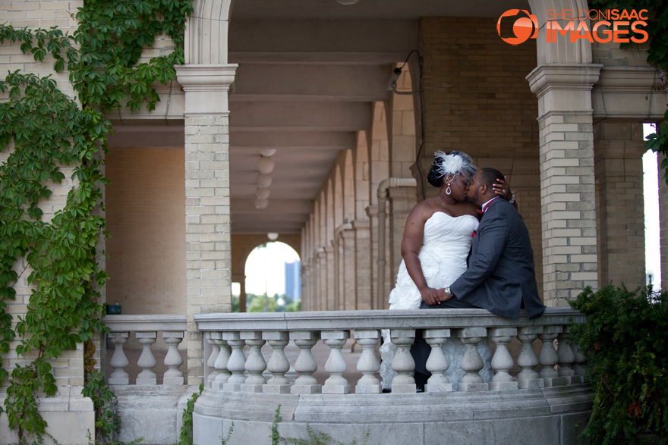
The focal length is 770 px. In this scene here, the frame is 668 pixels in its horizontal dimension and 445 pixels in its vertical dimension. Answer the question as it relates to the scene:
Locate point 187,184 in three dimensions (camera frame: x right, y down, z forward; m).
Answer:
(-1.46, -0.38, 7.68)

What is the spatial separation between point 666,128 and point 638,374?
2999 mm

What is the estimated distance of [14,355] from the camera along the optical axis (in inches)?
292

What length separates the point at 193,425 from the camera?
6992 millimetres

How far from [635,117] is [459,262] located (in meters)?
2.88

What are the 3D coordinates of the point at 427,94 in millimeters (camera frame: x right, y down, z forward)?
(1571, -2150, 12977)

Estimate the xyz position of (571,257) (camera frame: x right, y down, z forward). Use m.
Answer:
(2.39, 0.35, 7.79)

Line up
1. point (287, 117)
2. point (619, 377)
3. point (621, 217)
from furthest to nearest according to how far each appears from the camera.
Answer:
point (287, 117)
point (621, 217)
point (619, 377)

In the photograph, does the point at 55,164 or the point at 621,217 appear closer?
the point at 55,164

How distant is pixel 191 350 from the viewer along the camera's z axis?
755cm

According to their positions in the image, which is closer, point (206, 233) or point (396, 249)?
point (206, 233)

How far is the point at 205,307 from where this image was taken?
24.8 feet

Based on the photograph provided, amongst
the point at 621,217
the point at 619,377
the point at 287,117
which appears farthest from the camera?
the point at 287,117

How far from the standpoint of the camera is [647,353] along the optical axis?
5.90 metres

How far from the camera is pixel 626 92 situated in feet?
26.7

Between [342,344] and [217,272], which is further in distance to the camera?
[217,272]

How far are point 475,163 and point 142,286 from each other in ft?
31.8

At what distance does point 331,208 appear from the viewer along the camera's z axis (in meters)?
27.6

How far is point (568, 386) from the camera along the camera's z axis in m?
6.55

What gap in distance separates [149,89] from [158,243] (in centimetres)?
1183

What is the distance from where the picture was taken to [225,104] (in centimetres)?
779

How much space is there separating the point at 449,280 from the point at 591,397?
155cm

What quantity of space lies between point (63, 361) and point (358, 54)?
832 centimetres
